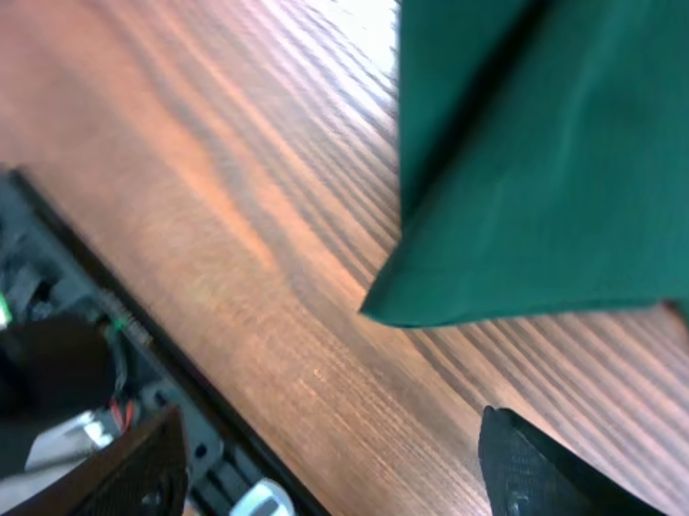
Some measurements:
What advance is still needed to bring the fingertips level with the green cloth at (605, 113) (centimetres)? Around 12.1 centimetres
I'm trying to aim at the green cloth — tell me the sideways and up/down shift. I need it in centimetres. 10.4 centimetres right, 4.7 centimetres up
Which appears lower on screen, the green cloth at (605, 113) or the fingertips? The fingertips
